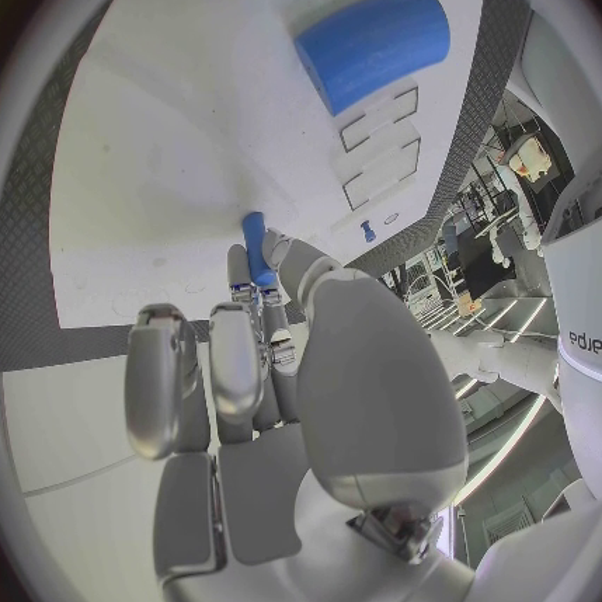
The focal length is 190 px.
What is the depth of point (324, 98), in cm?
6.1
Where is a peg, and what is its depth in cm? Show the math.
Position in the image: (254, 247)
Endpoints: (250, 214), (266, 288)
Size in the image = sqrt((266 - 250)^2 + (288 - 214)^2) = 76 px
Physical size ≈ 4.9 cm
Depth = focal length * physical size / size in the image = 190 * 4.9 / 76 = 12.3 cm
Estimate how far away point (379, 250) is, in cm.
37.8
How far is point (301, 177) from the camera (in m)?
0.128
